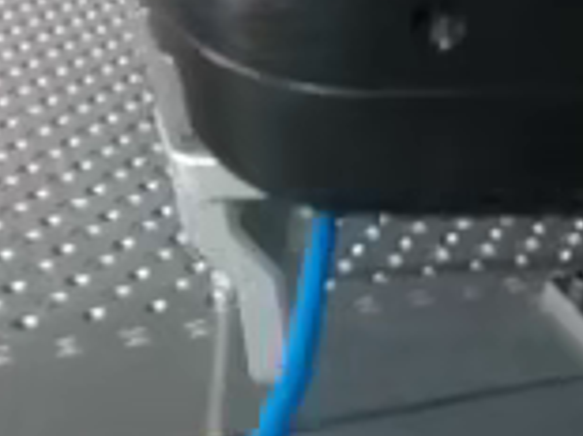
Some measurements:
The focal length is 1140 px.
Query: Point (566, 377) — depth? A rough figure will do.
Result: About 36 centimeters from the camera.
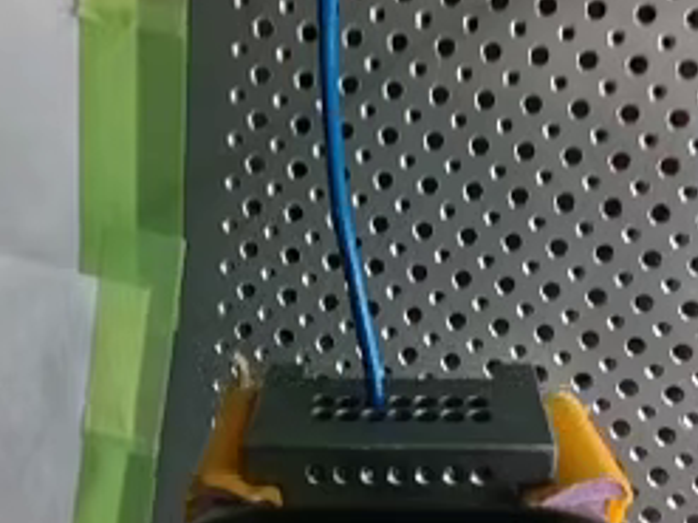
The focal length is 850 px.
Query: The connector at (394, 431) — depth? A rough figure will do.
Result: About 11 centimeters from the camera.
